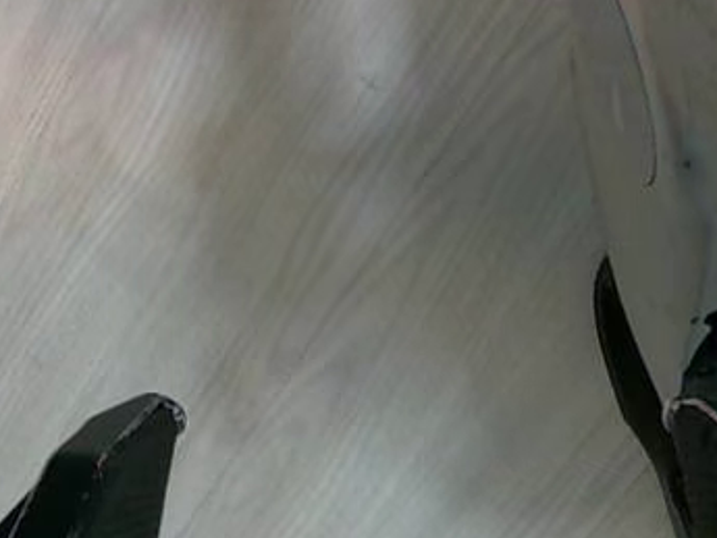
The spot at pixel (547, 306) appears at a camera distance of 40.9 cm.
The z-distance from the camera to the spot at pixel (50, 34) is 41.4 cm.
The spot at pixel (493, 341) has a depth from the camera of 41.5 cm.
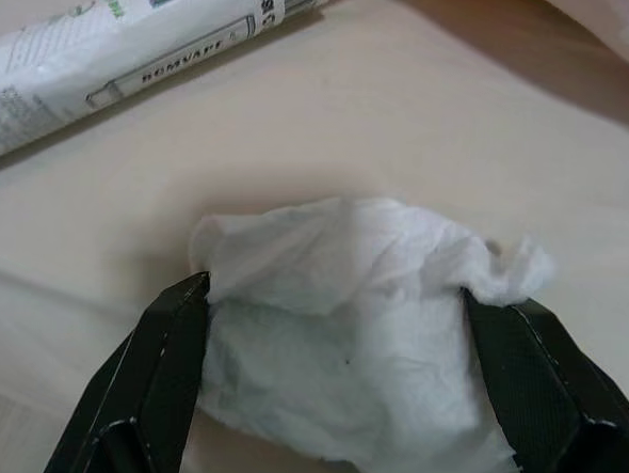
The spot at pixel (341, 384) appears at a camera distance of 8.6 cm.
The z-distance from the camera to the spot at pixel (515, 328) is 7.8 cm.
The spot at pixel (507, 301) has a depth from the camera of 8.3 cm.
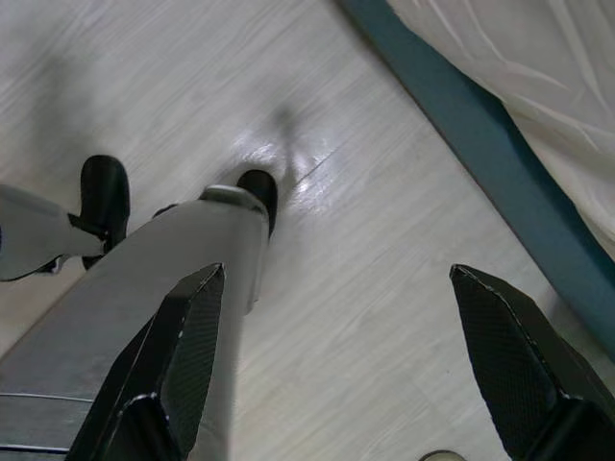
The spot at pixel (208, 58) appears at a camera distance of 58.8 cm.
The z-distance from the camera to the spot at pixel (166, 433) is 7.2 cm.
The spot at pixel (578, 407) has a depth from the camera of 6.5 cm.
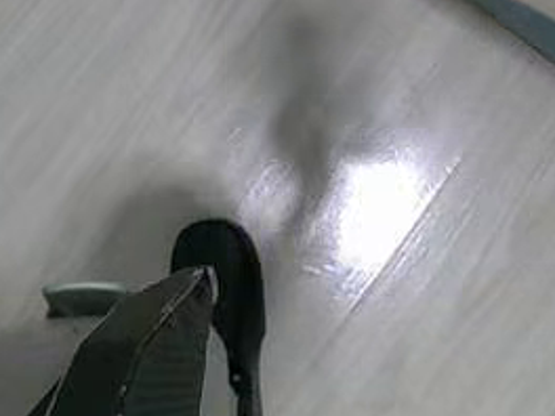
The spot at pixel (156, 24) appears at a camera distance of 65.2 cm.
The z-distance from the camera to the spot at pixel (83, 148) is 66.3 cm.
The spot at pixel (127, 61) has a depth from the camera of 65.6 cm.
